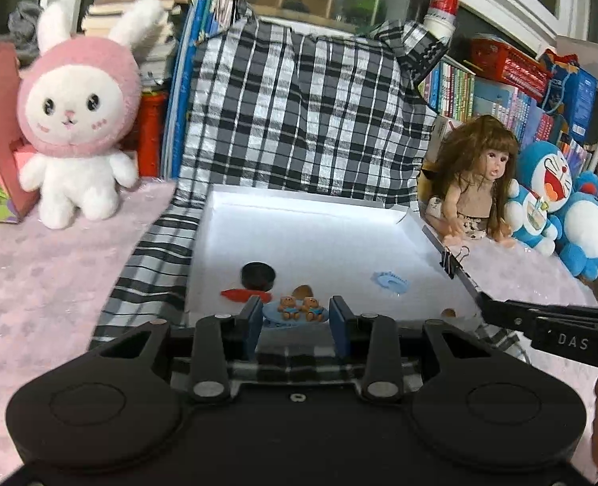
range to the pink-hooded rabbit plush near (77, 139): 25.6 centimetres.
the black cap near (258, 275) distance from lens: 28.9 centimetres.
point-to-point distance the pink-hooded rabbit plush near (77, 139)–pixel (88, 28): 23.1 centimetres.
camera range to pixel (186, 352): 8.7 centimetres.
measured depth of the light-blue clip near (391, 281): 32.0 centimetres.
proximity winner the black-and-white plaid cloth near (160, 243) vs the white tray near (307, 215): The black-and-white plaid cloth.
